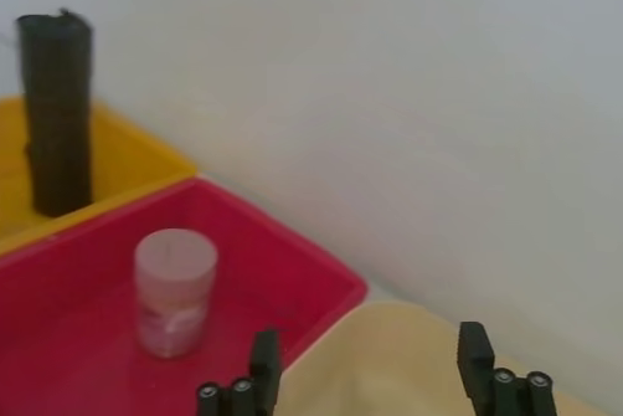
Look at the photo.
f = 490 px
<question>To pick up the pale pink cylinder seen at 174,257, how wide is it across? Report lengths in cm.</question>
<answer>Looks like 4.4 cm.</answer>
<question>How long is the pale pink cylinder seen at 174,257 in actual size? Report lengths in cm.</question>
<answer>Approximately 8.8 cm.</answer>
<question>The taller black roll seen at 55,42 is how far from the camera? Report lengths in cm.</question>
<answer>Estimated at 33.4 cm.</answer>
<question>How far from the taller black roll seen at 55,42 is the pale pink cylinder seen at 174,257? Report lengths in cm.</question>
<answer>I get 17.4 cm.</answer>
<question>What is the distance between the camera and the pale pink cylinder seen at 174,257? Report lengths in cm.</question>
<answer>I'd say 31.0 cm.</answer>
